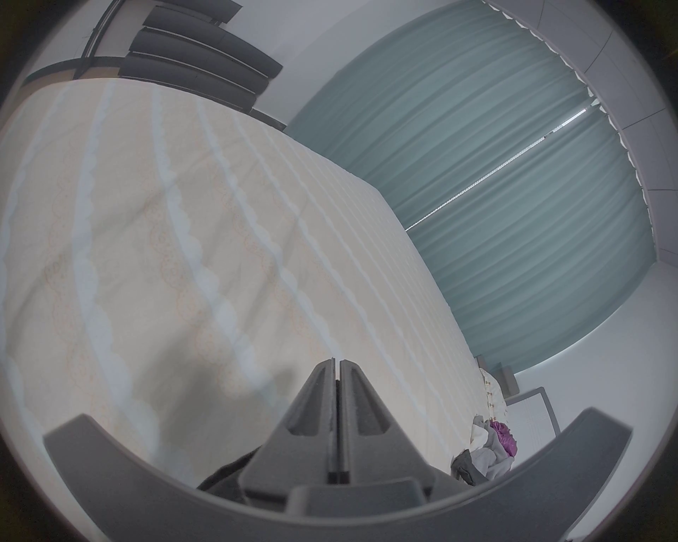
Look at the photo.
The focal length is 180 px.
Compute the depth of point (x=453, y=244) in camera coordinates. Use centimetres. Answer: Approx. 124.9 centimetres.
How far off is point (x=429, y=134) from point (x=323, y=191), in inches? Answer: Approx. 55.0 inches.
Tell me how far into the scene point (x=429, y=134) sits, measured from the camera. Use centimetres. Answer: Approx. 113.8 centimetres.
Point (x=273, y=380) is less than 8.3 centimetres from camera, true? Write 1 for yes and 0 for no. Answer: 0
